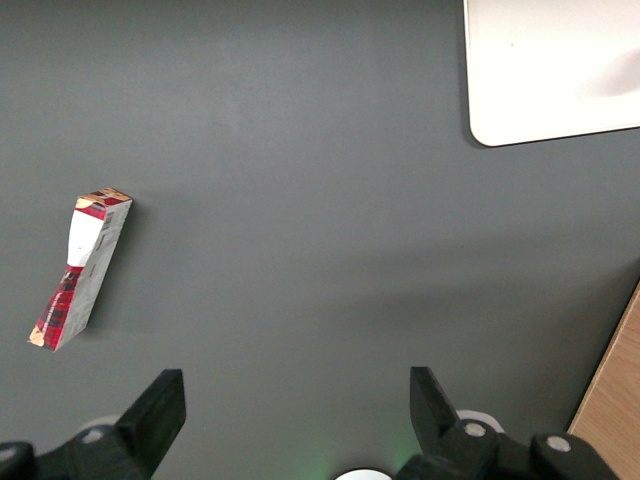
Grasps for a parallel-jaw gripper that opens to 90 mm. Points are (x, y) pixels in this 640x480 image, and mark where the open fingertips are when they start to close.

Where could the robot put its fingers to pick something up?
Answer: [[63, 259], [104, 280]]

